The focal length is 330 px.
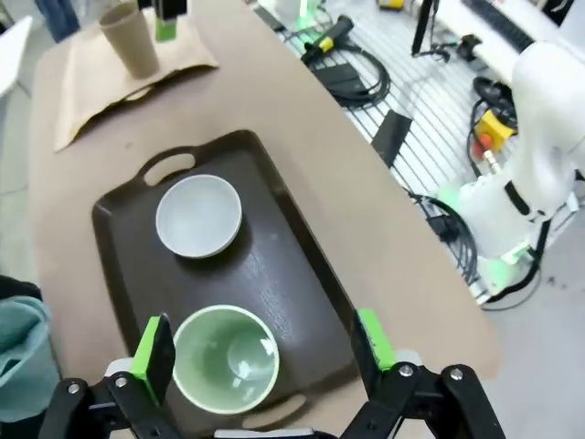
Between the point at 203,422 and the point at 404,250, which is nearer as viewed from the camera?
the point at 203,422

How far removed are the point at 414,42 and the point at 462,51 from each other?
0.781ft

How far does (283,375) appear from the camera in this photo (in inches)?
15.06

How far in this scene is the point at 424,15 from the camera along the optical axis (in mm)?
566

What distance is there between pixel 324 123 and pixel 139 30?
377 millimetres

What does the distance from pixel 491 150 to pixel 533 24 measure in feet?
2.366

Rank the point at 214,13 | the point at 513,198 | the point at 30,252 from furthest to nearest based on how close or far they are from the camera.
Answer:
the point at 30,252
the point at 214,13
the point at 513,198

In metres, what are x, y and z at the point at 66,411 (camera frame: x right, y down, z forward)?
(-0.065, 0.054, 0.071)

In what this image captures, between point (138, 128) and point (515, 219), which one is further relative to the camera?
point (138, 128)

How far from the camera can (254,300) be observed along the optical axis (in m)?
0.420

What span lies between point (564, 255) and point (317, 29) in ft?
3.040

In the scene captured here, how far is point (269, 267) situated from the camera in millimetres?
435

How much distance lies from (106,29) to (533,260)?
2.974 ft

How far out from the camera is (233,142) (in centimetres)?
50.2

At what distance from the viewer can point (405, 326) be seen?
39.9 centimetres

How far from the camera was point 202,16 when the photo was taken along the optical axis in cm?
67.6

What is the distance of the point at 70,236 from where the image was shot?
18.70 inches

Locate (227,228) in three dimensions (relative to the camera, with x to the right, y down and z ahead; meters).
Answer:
(-0.079, 0.002, 0.444)

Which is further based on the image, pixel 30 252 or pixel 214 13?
pixel 30 252

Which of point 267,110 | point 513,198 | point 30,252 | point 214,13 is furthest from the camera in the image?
point 30,252

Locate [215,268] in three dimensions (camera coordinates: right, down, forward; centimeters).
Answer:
(-9.5, 5.6, 43.8)

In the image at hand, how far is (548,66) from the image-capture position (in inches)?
10.11

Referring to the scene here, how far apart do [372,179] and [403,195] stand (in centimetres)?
5.2
